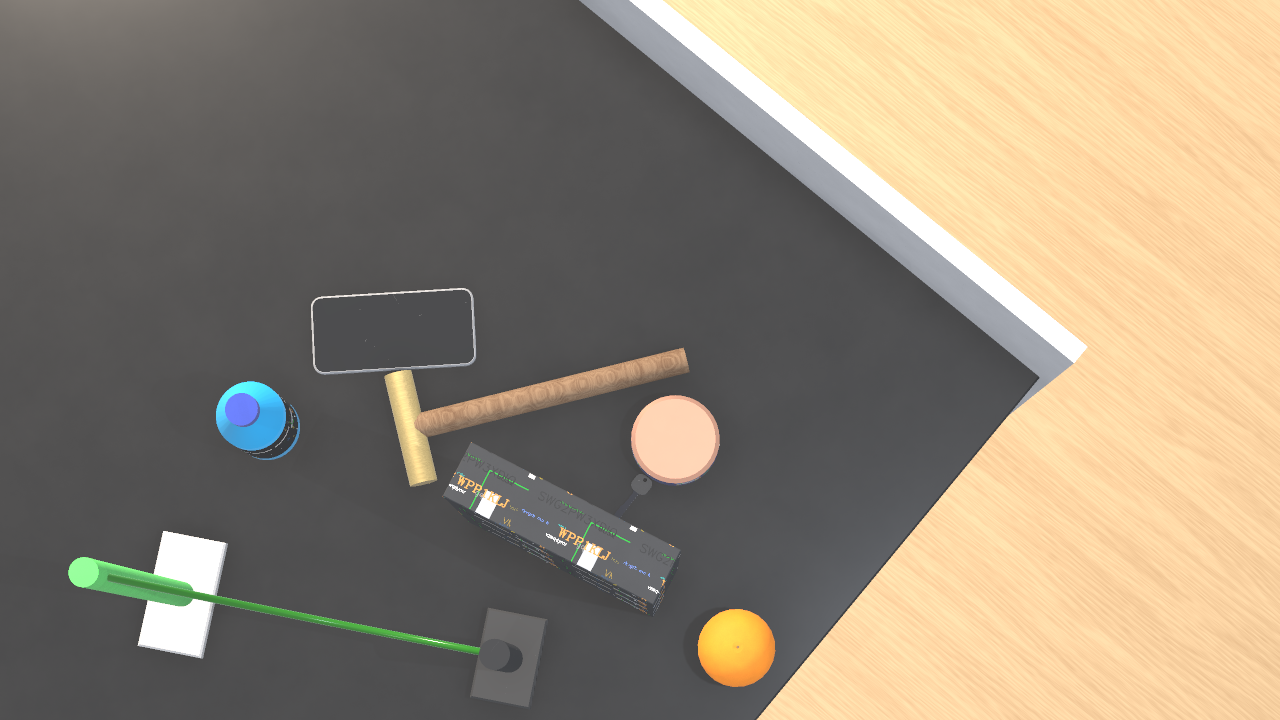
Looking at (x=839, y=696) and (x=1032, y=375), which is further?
(x=839, y=696)

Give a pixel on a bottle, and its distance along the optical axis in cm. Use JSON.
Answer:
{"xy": [257, 420], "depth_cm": 219.6}

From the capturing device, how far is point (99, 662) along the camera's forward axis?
2298mm

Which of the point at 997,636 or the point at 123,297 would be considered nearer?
the point at 123,297

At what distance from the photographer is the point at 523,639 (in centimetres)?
228.4

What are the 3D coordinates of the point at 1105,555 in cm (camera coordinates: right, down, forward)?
(60.5, 25.4, 310.8)

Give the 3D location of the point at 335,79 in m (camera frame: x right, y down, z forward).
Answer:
(-0.303, -0.279, 2.378)

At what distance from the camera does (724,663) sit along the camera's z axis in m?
2.232

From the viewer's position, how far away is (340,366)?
2329 mm

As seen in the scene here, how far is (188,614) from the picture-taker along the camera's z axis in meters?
2.289

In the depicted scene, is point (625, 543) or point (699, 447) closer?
point (625, 543)

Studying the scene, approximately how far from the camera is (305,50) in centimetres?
238.2

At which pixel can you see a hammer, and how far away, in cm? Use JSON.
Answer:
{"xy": [509, 403], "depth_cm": 230.5}

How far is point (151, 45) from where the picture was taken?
238.3 cm

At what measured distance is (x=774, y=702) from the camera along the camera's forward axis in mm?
3084

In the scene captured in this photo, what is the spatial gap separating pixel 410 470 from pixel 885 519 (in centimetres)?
46.1

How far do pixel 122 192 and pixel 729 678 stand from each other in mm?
765

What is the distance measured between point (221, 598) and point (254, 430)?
0.666 feet

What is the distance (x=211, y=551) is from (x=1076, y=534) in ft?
4.184
